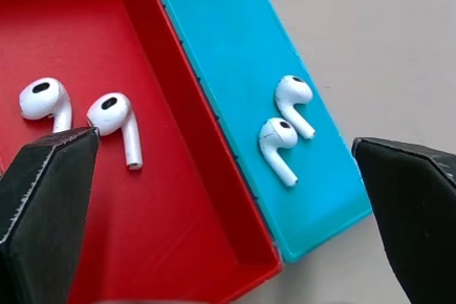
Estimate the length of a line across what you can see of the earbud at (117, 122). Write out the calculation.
True span ≈ 2.4 cm
Opposite edges: (98, 100), (140, 148)
Apparent span = √((140 − 98)² + (148 − 100)²) = 64 px
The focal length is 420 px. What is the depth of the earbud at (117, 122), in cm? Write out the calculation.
Distance = focal length × true span ÷ apparent span = 420 × 2.4 ÷ 64 = 15.8 cm
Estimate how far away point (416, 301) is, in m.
0.082
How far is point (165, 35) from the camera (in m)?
0.158
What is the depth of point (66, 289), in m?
0.081
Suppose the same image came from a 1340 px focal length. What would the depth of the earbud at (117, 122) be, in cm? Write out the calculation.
Distance = focal length × true span ÷ apparent span = 1340 × 2.4 ÷ 64 = 50.2 cm
